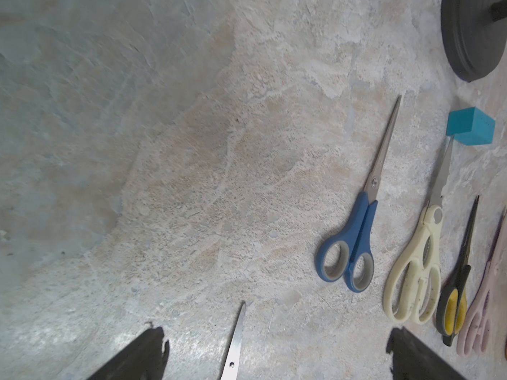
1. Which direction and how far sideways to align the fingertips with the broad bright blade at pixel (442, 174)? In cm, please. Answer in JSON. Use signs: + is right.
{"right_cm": 17.7}
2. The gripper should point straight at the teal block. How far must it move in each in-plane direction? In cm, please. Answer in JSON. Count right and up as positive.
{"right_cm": 19.6, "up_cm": 4.0}
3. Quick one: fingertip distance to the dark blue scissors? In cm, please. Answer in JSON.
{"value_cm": 12.3}
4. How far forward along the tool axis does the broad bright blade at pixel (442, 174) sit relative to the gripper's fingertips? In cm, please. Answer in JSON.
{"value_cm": 18.2}
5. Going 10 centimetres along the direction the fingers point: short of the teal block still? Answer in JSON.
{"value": true}
